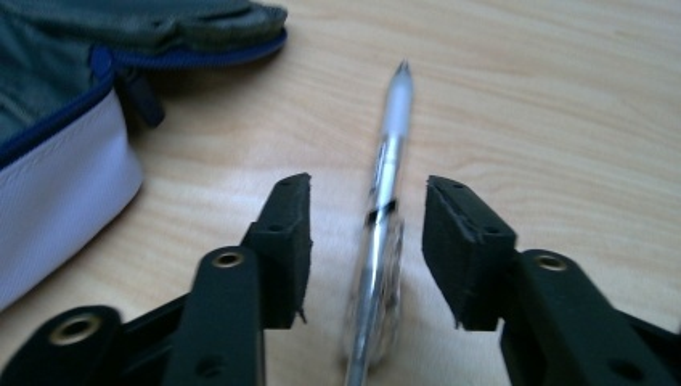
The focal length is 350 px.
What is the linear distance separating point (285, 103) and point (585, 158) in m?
0.138

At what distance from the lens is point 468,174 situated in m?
0.147

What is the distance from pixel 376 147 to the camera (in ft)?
0.506

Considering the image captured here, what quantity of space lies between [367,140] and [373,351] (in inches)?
3.45

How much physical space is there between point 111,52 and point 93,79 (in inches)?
0.64

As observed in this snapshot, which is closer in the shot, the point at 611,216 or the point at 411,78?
the point at 611,216

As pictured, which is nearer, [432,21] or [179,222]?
[179,222]

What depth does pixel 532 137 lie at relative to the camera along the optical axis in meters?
0.159

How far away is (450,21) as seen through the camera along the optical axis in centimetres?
20.8

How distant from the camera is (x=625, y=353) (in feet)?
0.157

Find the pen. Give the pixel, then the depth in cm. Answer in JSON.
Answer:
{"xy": [386, 179], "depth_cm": 13.5}

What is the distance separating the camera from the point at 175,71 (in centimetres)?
17.8

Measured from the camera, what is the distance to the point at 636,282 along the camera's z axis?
0.404ft

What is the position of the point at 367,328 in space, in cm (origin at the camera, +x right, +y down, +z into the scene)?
(0.8, 4.1, 10.4)

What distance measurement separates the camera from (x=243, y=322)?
0.054 metres

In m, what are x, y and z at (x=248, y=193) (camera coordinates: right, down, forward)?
(-0.037, 0.000, 0.140)

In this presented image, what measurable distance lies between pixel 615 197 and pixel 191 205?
0.172m
